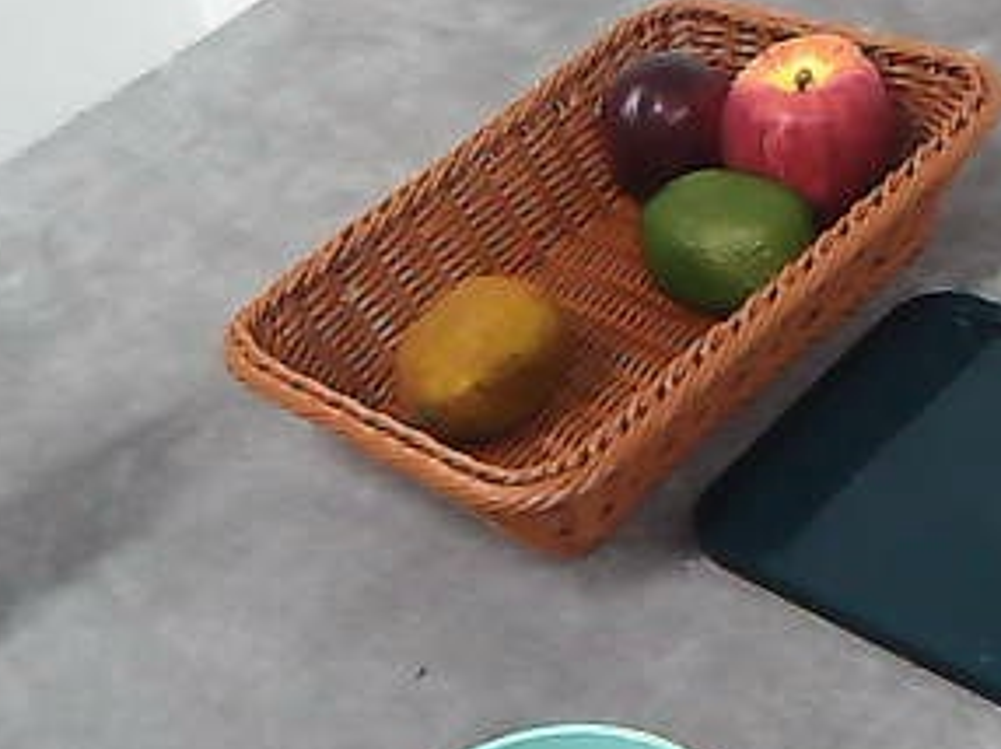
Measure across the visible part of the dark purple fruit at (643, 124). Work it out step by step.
True span: about 5.0 cm
Edge pixels: (603, 124), (719, 124)
Apparent span = 719 - 603 = 116 px
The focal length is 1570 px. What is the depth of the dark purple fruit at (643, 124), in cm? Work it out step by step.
Distance = focal length * true span / apparent span = 1570 * 5.0 / 116 = 67.7 cm
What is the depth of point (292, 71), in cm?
87.9
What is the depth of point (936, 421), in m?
0.584
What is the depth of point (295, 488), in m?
0.638
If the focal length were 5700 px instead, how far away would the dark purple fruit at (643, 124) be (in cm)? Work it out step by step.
Distance = focal length * true span / apparent span = 5700 * 5.0 / 116 = 245.7 cm
